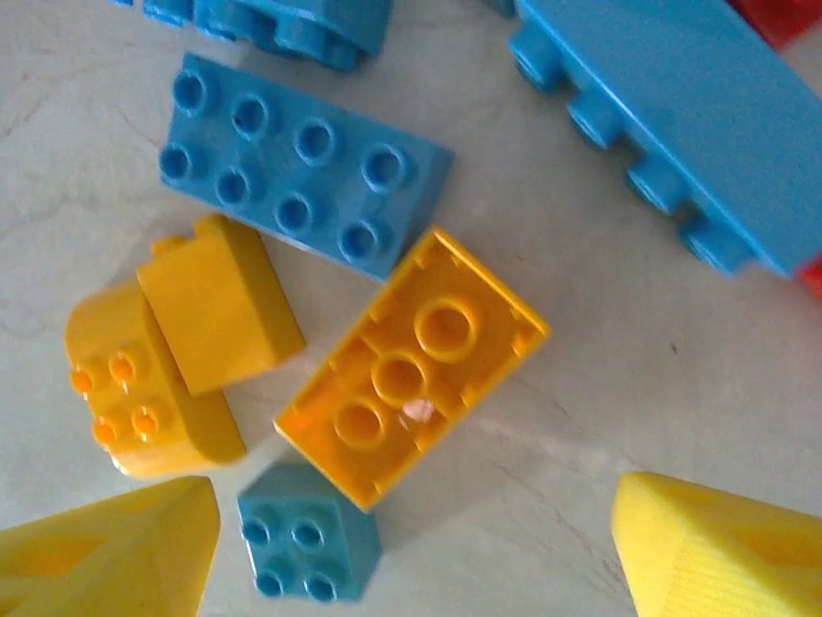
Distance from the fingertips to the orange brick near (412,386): 0.03 m.
